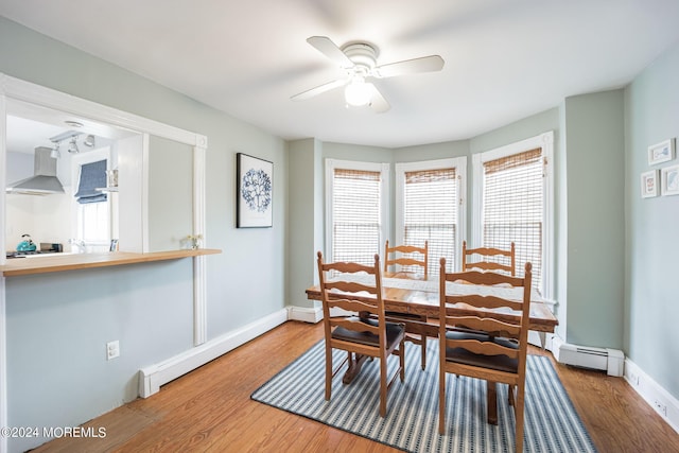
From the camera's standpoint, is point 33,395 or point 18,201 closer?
point 33,395

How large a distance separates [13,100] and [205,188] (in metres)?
1.31

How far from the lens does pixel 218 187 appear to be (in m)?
2.90

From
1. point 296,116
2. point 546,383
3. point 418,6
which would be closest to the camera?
point 418,6

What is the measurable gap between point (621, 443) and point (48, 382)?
3.45 meters

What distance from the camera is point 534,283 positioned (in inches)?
122

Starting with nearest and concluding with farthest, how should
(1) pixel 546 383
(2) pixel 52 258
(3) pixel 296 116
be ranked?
1. (2) pixel 52 258
2. (1) pixel 546 383
3. (3) pixel 296 116

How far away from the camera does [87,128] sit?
2.09 m

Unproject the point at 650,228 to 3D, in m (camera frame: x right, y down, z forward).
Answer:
(2.32, 0.02, 2.11)

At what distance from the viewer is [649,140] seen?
211 centimetres

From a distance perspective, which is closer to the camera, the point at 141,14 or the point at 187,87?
the point at 141,14

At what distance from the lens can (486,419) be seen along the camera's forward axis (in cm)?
187

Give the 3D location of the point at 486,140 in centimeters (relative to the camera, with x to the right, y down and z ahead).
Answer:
(186, -109, 359)

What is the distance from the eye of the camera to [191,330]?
2.60m

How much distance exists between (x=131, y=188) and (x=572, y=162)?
3832mm

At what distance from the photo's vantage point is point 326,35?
5.57 ft

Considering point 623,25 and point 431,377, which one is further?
point 431,377

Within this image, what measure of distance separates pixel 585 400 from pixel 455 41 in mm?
2695

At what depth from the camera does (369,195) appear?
4.23m

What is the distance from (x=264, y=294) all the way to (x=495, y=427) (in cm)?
261

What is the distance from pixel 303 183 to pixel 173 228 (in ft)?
5.92

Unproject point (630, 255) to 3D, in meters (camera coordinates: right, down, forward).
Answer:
(2.43, 0.24, 2.36)

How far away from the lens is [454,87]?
2.38 metres
